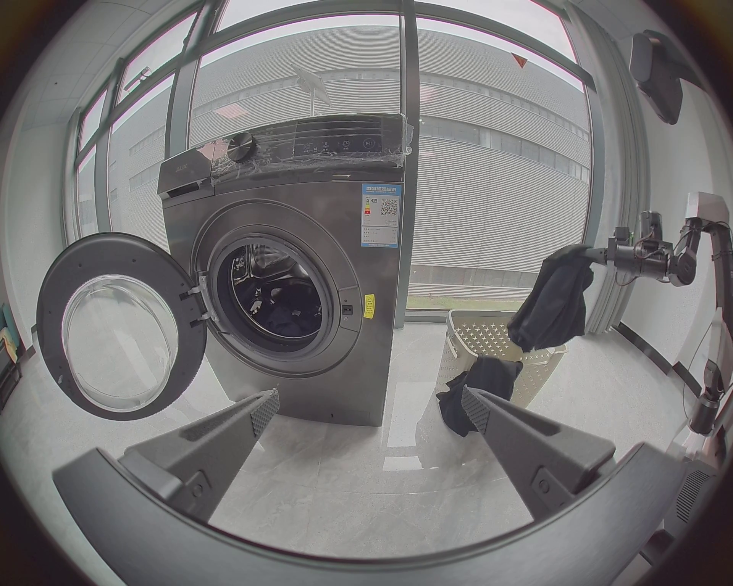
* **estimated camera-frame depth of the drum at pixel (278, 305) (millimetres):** 623
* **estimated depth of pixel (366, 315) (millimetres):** 408
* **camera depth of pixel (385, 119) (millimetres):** 261
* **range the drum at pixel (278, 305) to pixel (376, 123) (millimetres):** 570
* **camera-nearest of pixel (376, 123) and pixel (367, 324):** pixel (376, 123)
